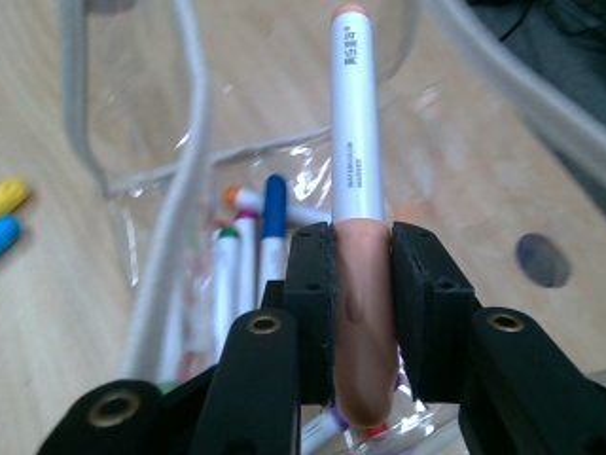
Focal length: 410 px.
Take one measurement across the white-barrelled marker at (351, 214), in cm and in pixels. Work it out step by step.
Real span ≈ 1.2 cm
Opposite edges: (334, 215), (383, 214)
Span in the image = √((383 - 334)² + (215 - 214)²) = 49 px
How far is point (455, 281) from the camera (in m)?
0.07
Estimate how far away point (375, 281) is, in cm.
9.2
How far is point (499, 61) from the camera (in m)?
0.12
